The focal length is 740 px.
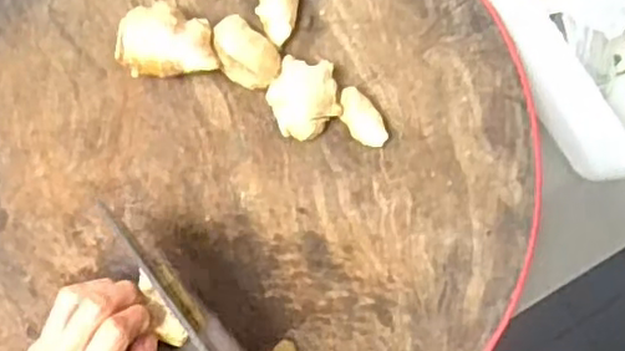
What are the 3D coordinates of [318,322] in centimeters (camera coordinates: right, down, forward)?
(0.4, 9.8, 48.7)

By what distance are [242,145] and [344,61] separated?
0.09m

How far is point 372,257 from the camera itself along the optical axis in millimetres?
495

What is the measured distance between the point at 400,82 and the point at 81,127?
0.22 meters

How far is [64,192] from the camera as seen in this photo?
1.589 feet

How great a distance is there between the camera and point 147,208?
490 mm

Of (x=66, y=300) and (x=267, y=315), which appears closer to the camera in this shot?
(x=66, y=300)

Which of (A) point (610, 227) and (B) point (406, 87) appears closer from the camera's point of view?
(B) point (406, 87)

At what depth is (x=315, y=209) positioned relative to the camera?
0.50 meters

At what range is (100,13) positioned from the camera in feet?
1.64

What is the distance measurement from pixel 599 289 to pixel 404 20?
3.404 feet

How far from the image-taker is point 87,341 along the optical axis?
0.41 m

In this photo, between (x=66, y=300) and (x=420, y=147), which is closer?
(x=66, y=300)

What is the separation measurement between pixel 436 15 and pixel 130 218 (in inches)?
9.92

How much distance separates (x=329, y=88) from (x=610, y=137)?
0.637 feet

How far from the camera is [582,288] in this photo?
4.517 feet

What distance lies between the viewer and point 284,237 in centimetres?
49.4

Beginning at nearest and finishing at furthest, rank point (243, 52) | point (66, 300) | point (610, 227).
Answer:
point (66, 300) → point (243, 52) → point (610, 227)

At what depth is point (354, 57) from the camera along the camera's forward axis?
1.669 feet

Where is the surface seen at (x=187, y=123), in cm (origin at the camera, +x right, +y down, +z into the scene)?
(-8.5, -3.5, 49.9)

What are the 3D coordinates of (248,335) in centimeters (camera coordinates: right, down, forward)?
(-4.2, 10.6, 48.3)

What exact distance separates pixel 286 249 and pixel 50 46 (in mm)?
209

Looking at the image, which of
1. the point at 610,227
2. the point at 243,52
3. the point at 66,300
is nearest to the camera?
the point at 66,300
